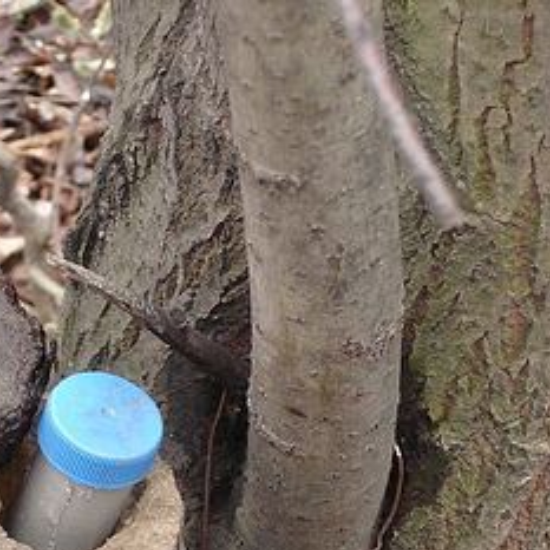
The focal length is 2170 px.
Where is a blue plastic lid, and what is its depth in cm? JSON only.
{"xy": [100, 430], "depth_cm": 60.1}
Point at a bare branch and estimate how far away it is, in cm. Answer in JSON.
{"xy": [166, 329], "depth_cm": 66.8}
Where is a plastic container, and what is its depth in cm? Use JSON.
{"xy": [86, 463], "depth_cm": 59.5}
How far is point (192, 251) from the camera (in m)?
0.695
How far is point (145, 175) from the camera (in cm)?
71.3
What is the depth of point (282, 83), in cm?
50.3
